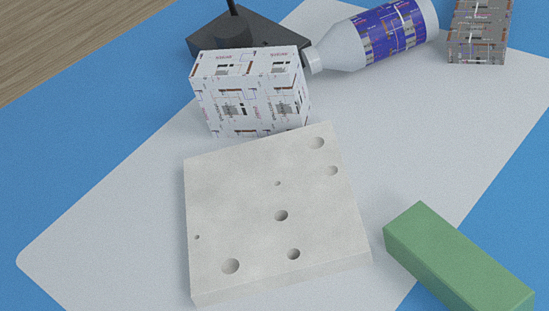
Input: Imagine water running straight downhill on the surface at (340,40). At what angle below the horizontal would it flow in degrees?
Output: Around 43°.
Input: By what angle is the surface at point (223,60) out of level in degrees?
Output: Around 0°.
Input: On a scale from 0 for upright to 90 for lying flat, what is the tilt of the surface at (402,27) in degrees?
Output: Around 31°.
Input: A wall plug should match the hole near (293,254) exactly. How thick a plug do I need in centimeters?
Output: Around 1.2 cm.
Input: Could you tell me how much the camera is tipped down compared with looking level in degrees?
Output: Around 45°.
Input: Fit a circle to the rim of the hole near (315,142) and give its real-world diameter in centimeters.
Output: Around 1.7 cm.
